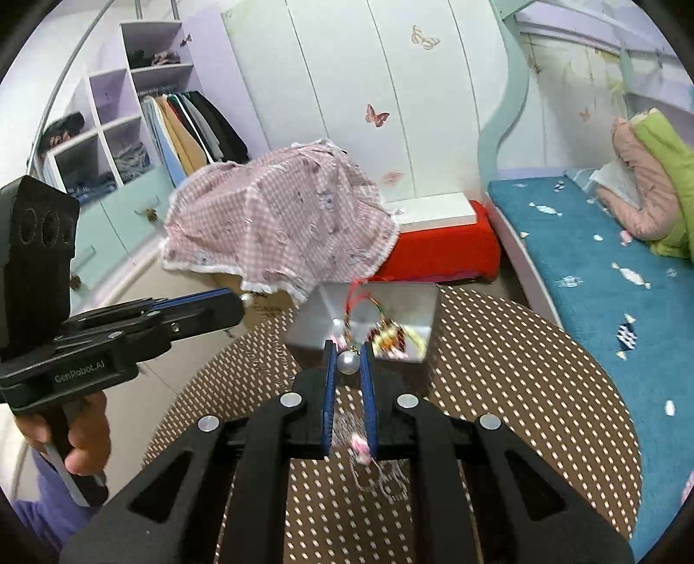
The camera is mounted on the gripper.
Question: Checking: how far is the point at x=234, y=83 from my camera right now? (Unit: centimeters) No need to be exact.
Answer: 105 cm

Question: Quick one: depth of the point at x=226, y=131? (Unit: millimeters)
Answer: 1119 mm

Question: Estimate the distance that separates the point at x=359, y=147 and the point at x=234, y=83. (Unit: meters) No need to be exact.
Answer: 0.80 m

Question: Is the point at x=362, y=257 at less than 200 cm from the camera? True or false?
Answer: True

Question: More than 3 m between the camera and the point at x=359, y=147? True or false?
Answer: False

